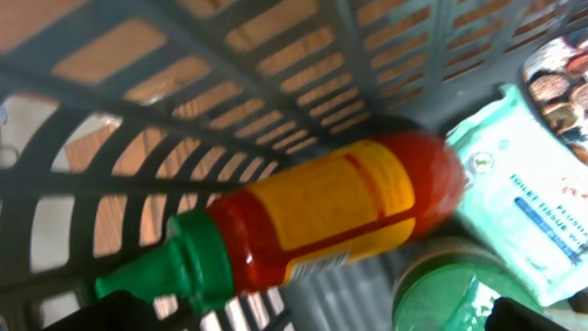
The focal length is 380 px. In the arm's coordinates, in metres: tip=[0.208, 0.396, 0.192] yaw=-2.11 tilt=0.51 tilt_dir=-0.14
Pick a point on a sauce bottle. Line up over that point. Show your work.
Sauce bottle: at (333, 211)
Where the gripper would land: (346, 260)
Error right in the image ≈ -0.005 m
Error up in the image ≈ 0.022 m
Image right, in the arm's axes = (cos(yaw), sin(yaw)) = (cos(-2.11), sin(-2.11)) = (-0.513, -0.858)
Image up, in the arm's axes = (-sin(yaw), cos(yaw)) = (0.858, -0.513)
Move = error right × image right + error up × image up = -0.005 × (-0.513, -0.858) + 0.022 × (0.858, -0.513) = (0.021, -0.007) m
Target = tip + move = (0.208, 0.396) + (0.021, -0.007) = (0.229, 0.389) m
Length of the move = √(0.021² + (-0.007)²) = 0.022 m
Lined up before the move (within 0.02 m)? 0.022 ≥ 0.02, so no
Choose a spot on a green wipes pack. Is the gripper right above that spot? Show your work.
Green wipes pack: at (551, 215)
Where the gripper would land: (346, 260)
Error right in the image ≈ 0.106 m
Error up in the image ≈ 0.017 m
Image right, in the arm's axes = (cos(yaw), sin(yaw)) = (cos(-2.11), sin(-2.11)) = (-0.513, -0.858)
Image up, in the arm's axes = (-sin(yaw), cos(yaw)) = (0.858, -0.513)
Move = error right × image right + error up × image up = 0.106 × (-0.513, -0.858) + 0.017 × (0.858, -0.513) = (-0.040, -0.100) m
Target = tip + move = (0.208, 0.396) + (-0.040, -0.100) = (0.168, 0.296) m
Length of the move = √((-0.040)² + (-0.100)²) = 0.108 m
Lined up (within 0.02 m)? 0.108 ≥ 0.02, so no
